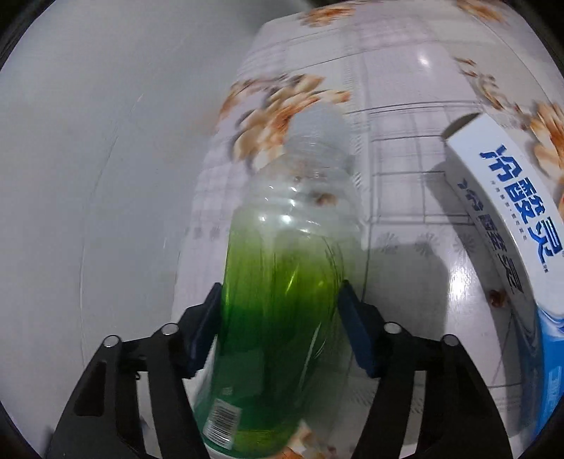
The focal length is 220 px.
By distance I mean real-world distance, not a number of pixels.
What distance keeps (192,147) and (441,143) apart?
28.8 cm

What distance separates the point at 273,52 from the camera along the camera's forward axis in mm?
245

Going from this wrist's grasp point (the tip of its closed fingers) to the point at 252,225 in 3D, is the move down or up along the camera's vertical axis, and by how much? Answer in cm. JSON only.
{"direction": "up", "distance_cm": 4.0}

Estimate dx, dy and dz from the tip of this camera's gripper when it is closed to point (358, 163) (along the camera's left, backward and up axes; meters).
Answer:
(-0.056, -0.015, 0.087)

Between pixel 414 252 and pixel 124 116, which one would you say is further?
pixel 124 116

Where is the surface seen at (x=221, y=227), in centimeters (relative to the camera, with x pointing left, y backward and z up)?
(5.5, -20.1, 0.6)

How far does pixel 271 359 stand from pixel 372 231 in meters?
0.095

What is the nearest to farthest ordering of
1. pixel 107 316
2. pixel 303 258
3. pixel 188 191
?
pixel 303 258, pixel 107 316, pixel 188 191

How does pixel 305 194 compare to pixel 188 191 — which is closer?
pixel 305 194

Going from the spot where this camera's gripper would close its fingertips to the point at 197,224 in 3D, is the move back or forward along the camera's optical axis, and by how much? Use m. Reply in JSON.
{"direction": "forward", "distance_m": 0.090}

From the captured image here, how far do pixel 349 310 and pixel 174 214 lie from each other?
23.7 cm

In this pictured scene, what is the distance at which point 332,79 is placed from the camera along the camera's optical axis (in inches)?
6.91

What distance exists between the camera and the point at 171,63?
22.1 cm

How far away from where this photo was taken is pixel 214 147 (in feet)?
0.781

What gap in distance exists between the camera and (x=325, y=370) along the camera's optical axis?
0.401 ft

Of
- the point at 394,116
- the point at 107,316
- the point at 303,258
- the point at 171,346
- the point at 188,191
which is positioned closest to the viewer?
the point at 171,346

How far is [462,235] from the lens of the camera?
0.304 ft

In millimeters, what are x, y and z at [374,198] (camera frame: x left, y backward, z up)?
(-62, -132, 23)

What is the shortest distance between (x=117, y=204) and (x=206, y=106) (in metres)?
0.200

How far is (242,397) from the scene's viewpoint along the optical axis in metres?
0.081

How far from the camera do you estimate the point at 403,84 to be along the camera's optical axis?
0.130m

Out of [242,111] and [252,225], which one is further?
[242,111]

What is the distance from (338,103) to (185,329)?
0.657 ft

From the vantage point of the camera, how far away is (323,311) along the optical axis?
0.097m

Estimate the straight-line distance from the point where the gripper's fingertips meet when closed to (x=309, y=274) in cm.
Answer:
4.0

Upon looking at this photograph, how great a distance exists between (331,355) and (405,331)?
0.068 metres

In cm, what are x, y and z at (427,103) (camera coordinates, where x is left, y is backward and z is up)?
(-11.4, -11.6, 10.1)
